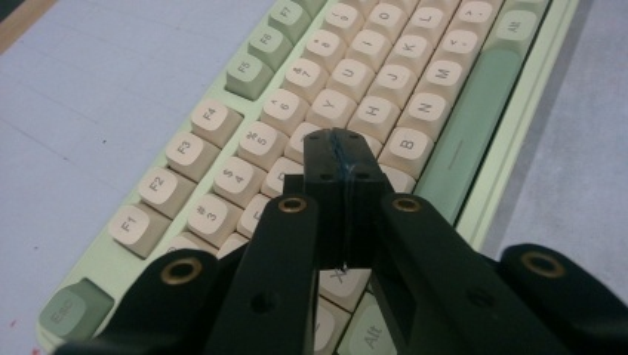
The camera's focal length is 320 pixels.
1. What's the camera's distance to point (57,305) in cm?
11.9 centimetres
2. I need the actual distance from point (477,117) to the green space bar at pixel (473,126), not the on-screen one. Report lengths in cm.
0.5 centimetres
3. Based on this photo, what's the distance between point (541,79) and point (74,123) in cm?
27.5 centimetres
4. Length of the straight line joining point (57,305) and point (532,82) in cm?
21.0 centimetres
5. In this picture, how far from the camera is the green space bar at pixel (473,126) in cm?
12.5 centimetres
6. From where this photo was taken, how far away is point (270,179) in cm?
13.0 centimetres
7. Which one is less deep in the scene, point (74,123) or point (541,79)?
point (541,79)
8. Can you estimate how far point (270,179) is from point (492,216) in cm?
8.6 centimetres
